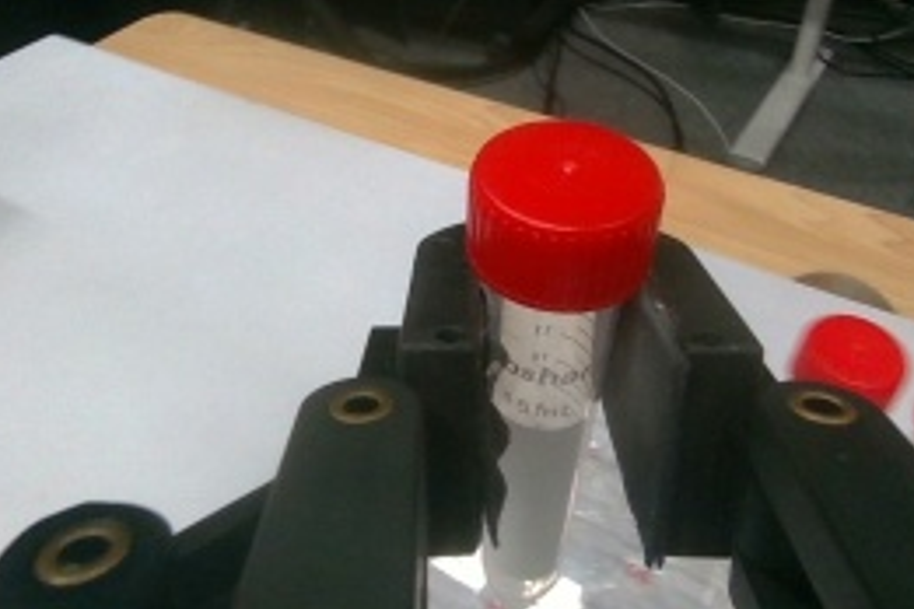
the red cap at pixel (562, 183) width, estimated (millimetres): 17
